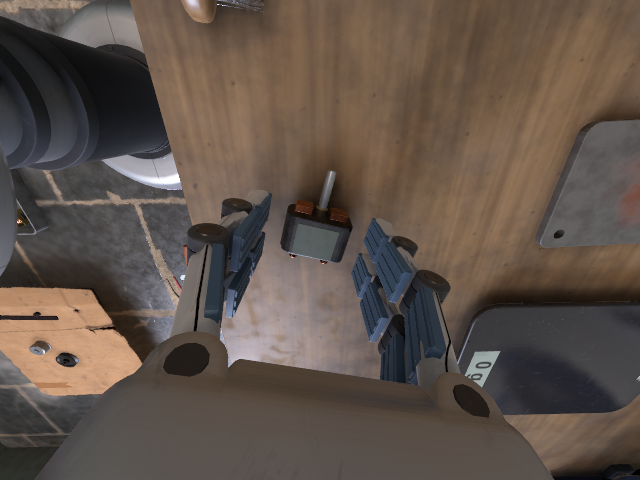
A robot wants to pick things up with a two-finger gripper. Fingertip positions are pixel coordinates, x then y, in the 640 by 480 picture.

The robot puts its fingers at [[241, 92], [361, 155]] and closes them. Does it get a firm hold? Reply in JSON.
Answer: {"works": false, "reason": "misses"}

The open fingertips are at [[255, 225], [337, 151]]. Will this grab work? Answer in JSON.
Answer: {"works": false, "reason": "slips"}

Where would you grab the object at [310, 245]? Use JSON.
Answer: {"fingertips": [[274, 196], [366, 221]]}

